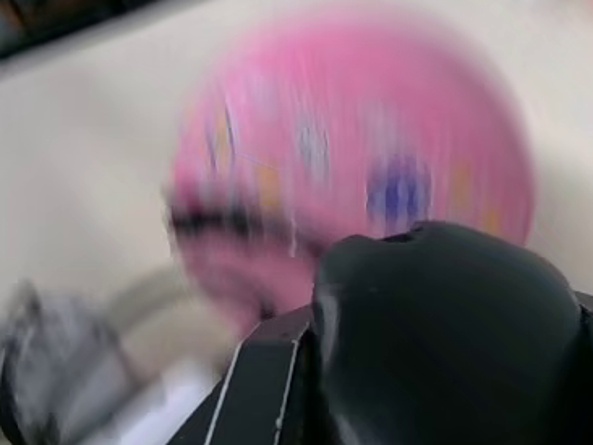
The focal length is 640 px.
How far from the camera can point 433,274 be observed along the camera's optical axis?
0.257 ft

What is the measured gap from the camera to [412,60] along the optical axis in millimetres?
271

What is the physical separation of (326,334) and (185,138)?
0.781 ft

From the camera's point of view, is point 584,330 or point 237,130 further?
point 237,130

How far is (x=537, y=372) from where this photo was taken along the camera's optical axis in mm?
69

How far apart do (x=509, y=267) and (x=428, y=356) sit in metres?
0.02

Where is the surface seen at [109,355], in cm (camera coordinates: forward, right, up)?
(28.2, -8.0, -5.8)

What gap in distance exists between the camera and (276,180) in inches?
10.23

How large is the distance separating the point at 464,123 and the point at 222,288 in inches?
4.85

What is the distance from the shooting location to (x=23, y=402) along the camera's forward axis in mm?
271

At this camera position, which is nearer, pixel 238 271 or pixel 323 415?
pixel 323 415

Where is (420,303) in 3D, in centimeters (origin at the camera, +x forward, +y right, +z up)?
(7.4, 1.5, -1.0)

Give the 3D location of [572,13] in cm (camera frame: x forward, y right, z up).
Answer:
(61.2, 27.5, 20.9)

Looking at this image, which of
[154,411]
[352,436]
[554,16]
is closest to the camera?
[352,436]

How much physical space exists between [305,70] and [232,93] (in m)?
0.04

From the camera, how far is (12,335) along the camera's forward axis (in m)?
0.29

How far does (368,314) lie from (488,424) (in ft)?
0.06

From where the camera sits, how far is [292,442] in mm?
63

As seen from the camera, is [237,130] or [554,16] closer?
[237,130]

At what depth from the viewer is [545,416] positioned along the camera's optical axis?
6.7cm

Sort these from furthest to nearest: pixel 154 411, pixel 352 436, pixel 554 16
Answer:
pixel 554 16
pixel 154 411
pixel 352 436

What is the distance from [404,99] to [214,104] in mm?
87

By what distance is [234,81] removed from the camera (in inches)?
11.47
